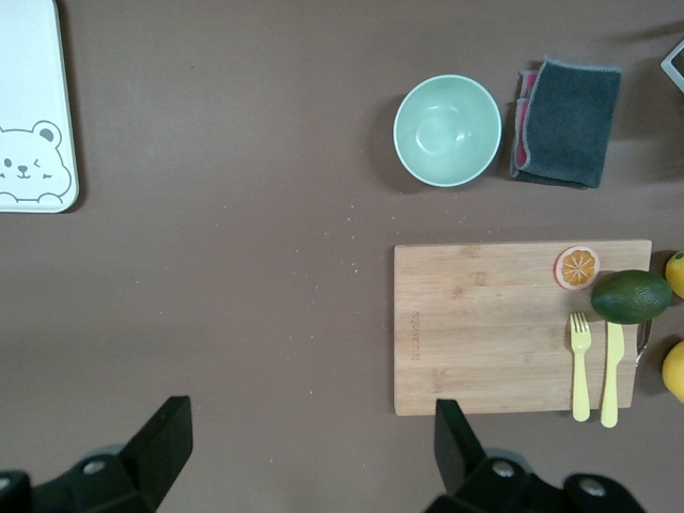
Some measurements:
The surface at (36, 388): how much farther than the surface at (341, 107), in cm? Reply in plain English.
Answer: Approximately 7.7 cm.
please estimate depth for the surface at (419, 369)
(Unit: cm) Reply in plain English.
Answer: Maybe 55.4 cm.
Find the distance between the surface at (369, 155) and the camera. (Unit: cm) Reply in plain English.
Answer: Looks like 51.0 cm.
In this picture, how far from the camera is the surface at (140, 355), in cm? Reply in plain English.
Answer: I'd estimate 56.5 cm.
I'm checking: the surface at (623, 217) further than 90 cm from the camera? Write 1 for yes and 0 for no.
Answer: 0
